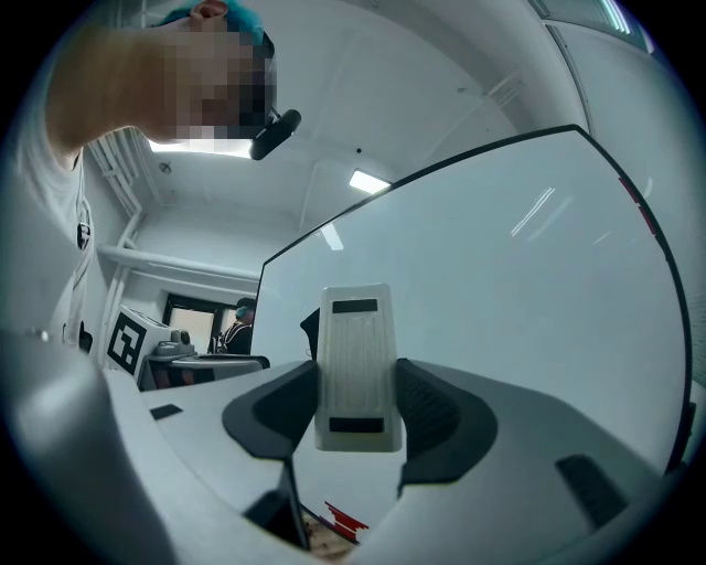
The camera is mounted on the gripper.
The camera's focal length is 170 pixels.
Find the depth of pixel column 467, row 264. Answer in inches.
9.1 inches
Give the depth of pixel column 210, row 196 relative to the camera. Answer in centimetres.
191.7 centimetres
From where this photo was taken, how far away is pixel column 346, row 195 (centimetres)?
217.5 centimetres
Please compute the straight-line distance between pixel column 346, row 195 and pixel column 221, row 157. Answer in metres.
1.757 metres
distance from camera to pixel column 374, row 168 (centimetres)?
184.7 centimetres
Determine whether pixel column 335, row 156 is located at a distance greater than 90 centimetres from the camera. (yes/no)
Yes
